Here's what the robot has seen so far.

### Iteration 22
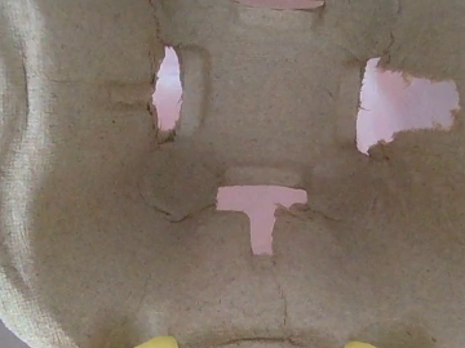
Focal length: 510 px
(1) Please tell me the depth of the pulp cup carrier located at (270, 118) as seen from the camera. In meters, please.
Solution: 0.119 metres.
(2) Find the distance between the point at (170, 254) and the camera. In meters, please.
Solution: Roughly 0.105 metres from the viewpoint.

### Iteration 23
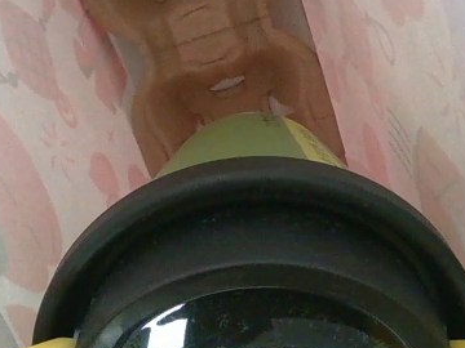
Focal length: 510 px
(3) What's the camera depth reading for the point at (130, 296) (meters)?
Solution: Approximately 0.077 metres.
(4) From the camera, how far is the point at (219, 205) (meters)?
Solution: Roughly 0.085 metres.

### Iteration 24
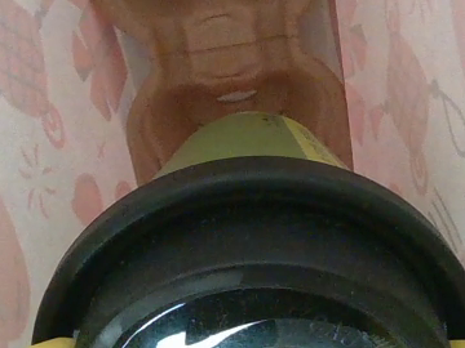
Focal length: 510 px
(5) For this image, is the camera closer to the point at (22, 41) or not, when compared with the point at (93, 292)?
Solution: no
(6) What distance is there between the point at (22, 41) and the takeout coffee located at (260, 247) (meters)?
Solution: I'd say 0.123 metres.
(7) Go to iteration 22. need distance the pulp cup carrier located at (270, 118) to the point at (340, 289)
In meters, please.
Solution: Estimated: 0.043 metres.

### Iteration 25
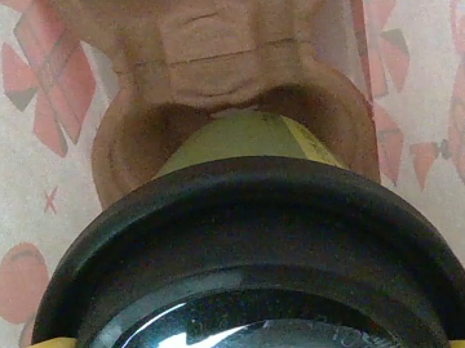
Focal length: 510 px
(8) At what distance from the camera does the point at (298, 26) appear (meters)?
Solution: Somewhere near 0.178 metres.
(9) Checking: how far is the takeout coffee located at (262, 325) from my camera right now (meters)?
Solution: Close to 0.073 metres.
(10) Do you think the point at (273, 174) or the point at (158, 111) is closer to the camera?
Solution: The closer one is the point at (273, 174).
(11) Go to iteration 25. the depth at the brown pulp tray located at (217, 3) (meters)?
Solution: Looks like 0.179 metres.
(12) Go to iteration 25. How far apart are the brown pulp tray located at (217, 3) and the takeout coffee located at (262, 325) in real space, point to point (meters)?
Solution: It comes to 0.134 metres.

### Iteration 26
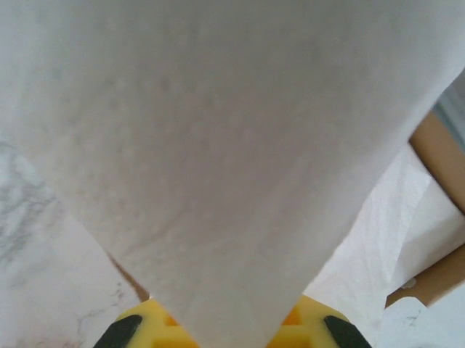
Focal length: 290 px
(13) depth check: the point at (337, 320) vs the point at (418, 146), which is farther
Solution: The point at (418, 146), by depth.

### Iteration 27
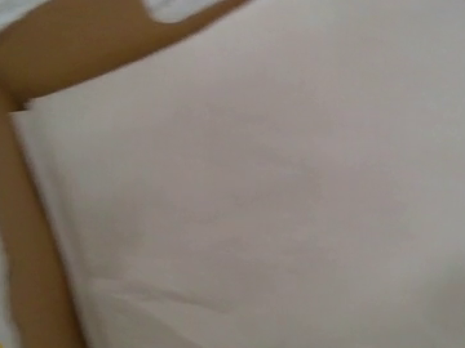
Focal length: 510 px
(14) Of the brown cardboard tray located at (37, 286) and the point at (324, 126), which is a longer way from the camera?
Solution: The point at (324, 126), I'd say.
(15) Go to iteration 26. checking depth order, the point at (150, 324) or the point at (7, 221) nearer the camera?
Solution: The point at (150, 324) is closest.
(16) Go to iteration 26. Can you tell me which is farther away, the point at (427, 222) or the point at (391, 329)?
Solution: The point at (391, 329) is further away.
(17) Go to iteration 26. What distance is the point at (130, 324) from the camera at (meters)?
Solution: 0.060 metres.
